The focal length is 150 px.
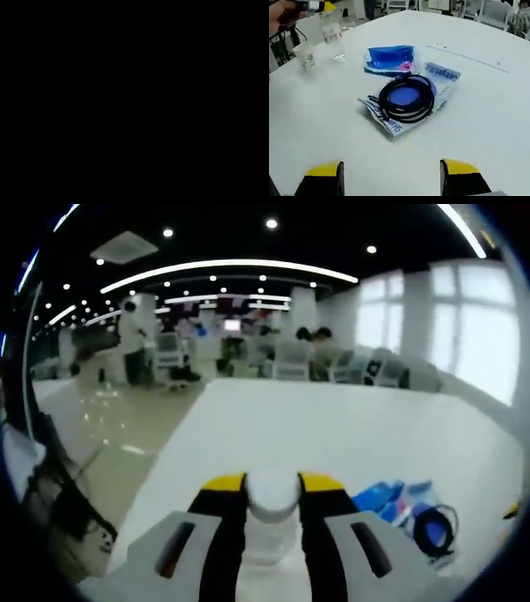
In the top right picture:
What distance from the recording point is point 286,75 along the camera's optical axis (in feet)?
1.366

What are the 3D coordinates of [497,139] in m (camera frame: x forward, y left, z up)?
(0.225, -0.174, -0.073)

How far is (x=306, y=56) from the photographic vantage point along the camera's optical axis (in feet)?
1.260

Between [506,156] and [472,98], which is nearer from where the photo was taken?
[506,156]

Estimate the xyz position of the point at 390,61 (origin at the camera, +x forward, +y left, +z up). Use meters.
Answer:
(0.396, 0.022, 0.096)

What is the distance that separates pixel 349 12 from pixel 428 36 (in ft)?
15.993

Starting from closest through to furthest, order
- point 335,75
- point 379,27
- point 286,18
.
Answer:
point 286,18, point 335,75, point 379,27

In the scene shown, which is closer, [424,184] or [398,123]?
[424,184]

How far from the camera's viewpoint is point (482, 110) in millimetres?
277

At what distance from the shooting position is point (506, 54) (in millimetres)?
481

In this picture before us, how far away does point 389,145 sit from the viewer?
0.232 metres

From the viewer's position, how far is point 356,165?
205 millimetres

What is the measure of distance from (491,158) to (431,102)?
149 mm

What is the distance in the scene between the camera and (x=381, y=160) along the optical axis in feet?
0.700

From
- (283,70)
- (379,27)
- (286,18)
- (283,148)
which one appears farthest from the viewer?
(379,27)

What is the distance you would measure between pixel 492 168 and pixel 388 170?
160 mm

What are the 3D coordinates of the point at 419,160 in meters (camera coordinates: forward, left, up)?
(0.212, -0.030, -0.092)

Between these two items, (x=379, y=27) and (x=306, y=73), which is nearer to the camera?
(x=306, y=73)

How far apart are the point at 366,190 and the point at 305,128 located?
0.576ft

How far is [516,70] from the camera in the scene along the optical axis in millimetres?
396

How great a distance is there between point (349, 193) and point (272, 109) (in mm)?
305

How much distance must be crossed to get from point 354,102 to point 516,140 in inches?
13.16

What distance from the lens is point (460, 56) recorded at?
454mm
